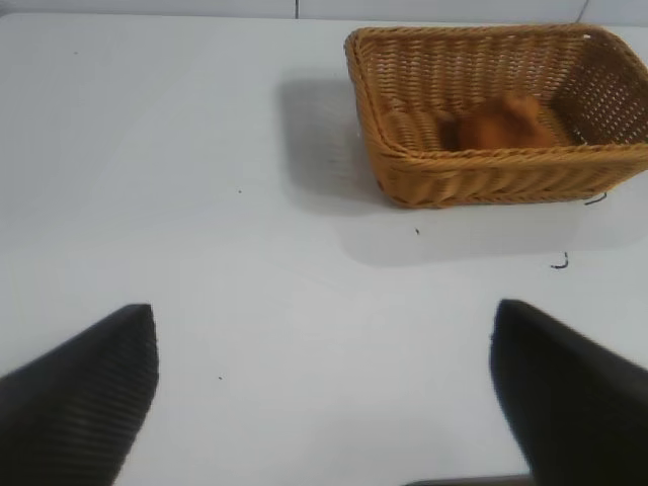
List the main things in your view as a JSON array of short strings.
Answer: ["woven basket", "blurry orange-brown object", "white table surface", "dark gripper fingers"]
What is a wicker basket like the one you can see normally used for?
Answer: It is normally used for holding or carrying things such as fruit or bread.
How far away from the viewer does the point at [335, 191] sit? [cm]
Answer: 48.6 centimetres
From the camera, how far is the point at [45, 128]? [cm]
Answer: 51.3 centimetres
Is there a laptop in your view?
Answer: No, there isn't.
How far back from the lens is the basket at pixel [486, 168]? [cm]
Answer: 40.4 centimetres
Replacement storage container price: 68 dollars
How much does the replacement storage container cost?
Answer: The replacement storage container costs 68 dollars.
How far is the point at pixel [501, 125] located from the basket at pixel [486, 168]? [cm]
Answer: 9.3 centimetres
